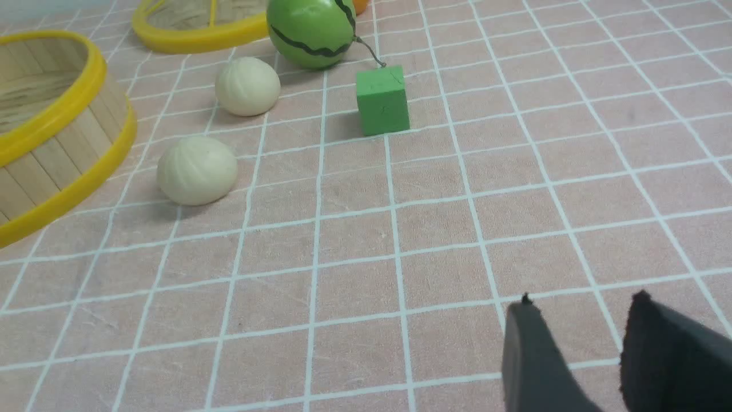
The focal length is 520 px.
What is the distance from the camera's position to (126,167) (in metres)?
0.42

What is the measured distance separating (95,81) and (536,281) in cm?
35.8

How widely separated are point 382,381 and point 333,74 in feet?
1.04

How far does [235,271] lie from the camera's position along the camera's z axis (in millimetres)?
318

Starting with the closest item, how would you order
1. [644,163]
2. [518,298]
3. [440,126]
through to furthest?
[518,298] < [644,163] < [440,126]

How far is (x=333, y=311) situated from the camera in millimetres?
284

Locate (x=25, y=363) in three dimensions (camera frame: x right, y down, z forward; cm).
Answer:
(-19.9, 8.4, 29.4)

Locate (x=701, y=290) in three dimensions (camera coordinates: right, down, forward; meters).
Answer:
(0.160, 0.037, 0.257)

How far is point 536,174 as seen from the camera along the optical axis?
336 mm

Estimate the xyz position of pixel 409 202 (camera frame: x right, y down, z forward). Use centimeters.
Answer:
(2.1, -0.8, 33.7)

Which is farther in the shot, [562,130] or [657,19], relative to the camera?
[657,19]

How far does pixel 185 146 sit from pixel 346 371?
19.2 centimetres

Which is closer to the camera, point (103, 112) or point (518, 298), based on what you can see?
point (518, 298)

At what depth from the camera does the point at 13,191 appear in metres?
0.36

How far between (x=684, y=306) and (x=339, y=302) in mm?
173

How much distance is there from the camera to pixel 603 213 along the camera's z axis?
30.3 centimetres

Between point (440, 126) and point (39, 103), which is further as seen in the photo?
point (39, 103)

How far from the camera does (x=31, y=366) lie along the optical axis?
0.956ft

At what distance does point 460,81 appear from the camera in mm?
434

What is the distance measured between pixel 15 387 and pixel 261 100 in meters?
0.26

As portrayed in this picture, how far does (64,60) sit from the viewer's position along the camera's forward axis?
1.558ft

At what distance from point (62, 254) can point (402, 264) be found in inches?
9.31

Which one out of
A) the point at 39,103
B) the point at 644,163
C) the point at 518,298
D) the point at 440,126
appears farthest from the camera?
the point at 39,103
